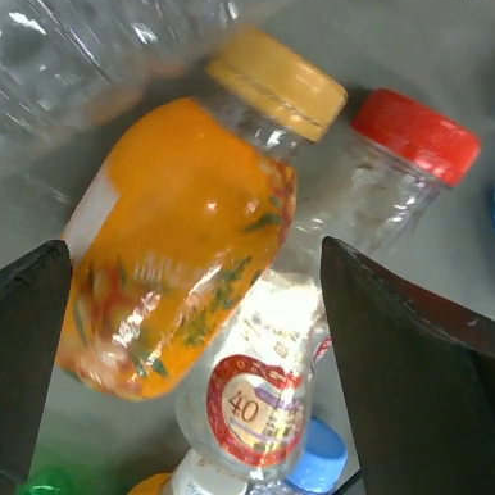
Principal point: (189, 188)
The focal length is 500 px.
in camera coordinates (x right, y down, z forward), what is the position of the small orange bottle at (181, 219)? use centimetres. Answer: (-0.2, 0.8, 13.4)
